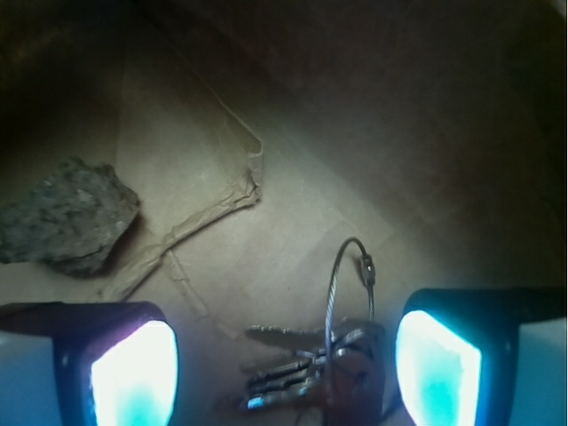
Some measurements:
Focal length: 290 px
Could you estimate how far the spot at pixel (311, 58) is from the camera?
roughly 10.1cm
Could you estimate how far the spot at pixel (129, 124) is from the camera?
roughly 11.0cm
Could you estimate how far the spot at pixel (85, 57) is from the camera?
roughly 11.1cm
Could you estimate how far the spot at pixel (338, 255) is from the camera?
roughly 11.5cm
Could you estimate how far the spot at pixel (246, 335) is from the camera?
roughly 10.6cm
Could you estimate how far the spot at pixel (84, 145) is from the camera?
roughly 10.7cm
